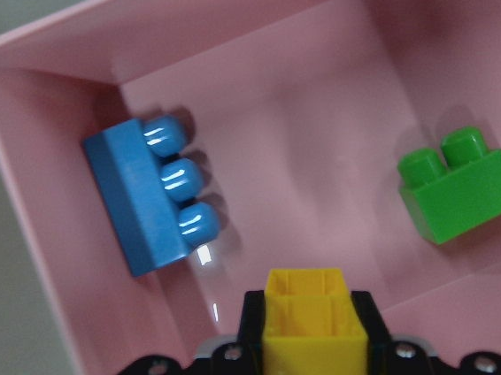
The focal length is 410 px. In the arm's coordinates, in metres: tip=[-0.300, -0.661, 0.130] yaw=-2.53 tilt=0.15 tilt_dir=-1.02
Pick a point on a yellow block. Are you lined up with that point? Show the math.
Yellow block: at (306, 313)
Where the gripper would land: (298, 253)
Offset right in the picture: about -0.003 m
Offset up in the picture: about 0.008 m, after correcting for the viewing angle (in raw pixels, the point is below the landing spot)
Picture right, in the arm's axes = (cos(yaw), sin(yaw)) = (cos(-2.53), sin(-2.53)) = (-0.819, -0.574)
Picture up, in the arm's axes = (-sin(yaw), cos(yaw)) = (0.574, -0.819)
Move = offset right * picture right + offset up * picture up = -0.003 * (-0.819, -0.574) + 0.008 * (0.574, -0.819) = (0.007, -0.005) m
Target = tip + move = (-0.300, -0.661) + (0.007, -0.005) = (-0.293, -0.666) m
Length of the move = sqrt(0.007^2 + (-0.005)^2) = 0.009 m
Lined up (within 0.02 m)? 0.009 < 0.02, so yes
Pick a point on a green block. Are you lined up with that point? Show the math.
Green block: at (450, 200)
Where the gripper would land: (298, 253)
Offset right in the picture: about 0.094 m
Offset up in the picture: about 0.037 m
Picture right, in the arm's axes = (cos(yaw), sin(yaw)) = (cos(-2.53), sin(-2.53)) = (-0.819, -0.574)
Picture up, in the arm's axes = (-sin(yaw), cos(yaw)) = (0.574, -0.819)
Move = offset right * picture right + offset up * picture up = 0.094 * (-0.819, -0.574) + 0.037 * (0.574, -0.819) = (-0.056, -0.084) m
Target = tip + move = (-0.300, -0.661) + (-0.056, -0.084) = (-0.356, -0.745) m
Length of the move = sqrt((-0.056)^2 + (-0.084)^2) = 0.101 m
Lined up (within 0.02 m)? 0.101 >= 0.02, so no
